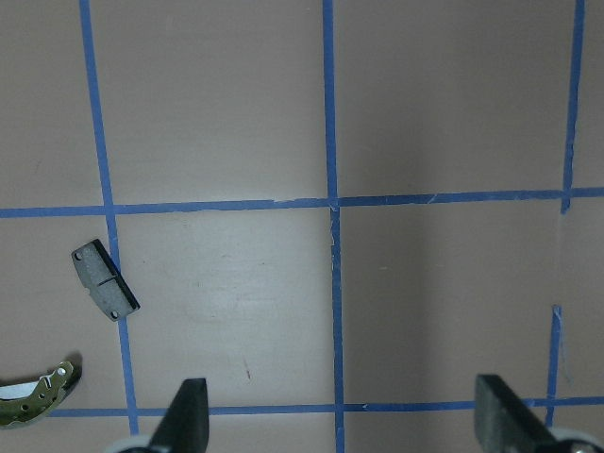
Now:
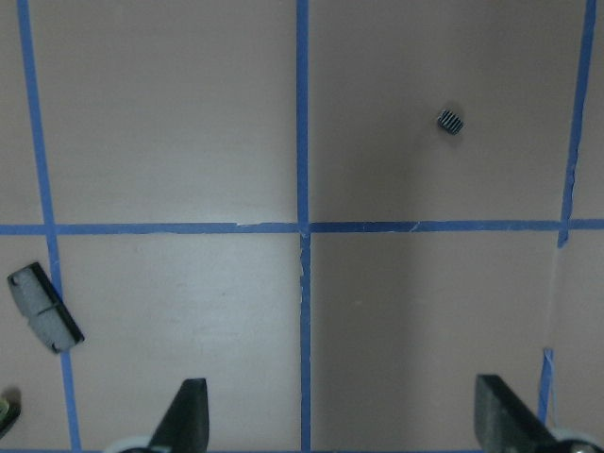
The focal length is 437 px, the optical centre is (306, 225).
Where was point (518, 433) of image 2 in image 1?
on the gripper
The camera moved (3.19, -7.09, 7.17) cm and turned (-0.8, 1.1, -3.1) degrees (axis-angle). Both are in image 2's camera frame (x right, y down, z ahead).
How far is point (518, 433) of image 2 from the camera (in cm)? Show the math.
In image 1: it moves with the camera, so can't triangulate
Estimated depth ≈ 11.5 cm
